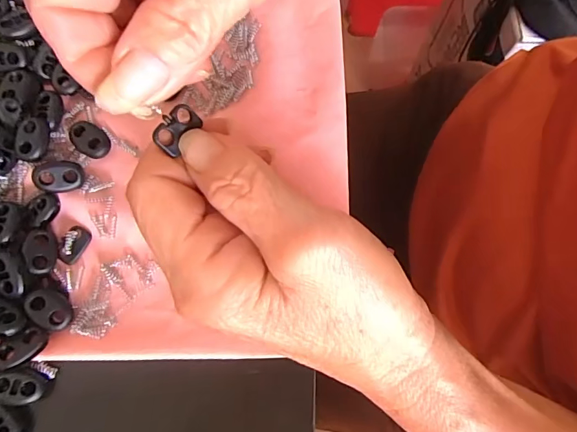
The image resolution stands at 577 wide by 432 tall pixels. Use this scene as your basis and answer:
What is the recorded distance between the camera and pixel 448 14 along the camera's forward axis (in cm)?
74.4

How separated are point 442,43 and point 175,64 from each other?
2.542ft

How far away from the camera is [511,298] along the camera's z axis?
248 mm

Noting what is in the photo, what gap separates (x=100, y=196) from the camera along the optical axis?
200 mm

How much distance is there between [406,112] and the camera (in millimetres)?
389

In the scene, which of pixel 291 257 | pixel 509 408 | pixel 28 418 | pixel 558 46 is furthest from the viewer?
pixel 558 46

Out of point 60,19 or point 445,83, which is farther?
point 445,83

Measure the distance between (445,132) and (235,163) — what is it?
0.822ft

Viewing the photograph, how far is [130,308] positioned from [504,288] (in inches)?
8.41

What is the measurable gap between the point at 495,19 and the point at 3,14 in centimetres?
59.6

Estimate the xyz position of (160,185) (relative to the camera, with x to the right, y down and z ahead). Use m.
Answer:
(-0.041, -0.010, 0.132)

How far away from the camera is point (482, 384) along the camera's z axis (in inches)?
5.90

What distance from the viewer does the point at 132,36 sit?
4.80 inches

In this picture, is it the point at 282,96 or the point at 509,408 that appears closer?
the point at 509,408

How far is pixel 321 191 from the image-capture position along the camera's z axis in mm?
201

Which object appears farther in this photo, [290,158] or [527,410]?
[290,158]

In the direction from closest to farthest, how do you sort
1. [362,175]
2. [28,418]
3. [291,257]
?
[291,257], [28,418], [362,175]

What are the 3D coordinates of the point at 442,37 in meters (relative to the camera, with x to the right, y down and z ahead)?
(0.288, -0.334, 0.773)

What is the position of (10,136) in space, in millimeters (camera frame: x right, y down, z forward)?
(-133, -38, 198)

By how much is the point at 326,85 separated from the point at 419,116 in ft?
0.651

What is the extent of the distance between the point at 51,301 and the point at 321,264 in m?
0.136

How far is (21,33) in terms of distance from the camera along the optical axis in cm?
21.3

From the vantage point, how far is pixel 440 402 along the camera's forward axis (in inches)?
5.47
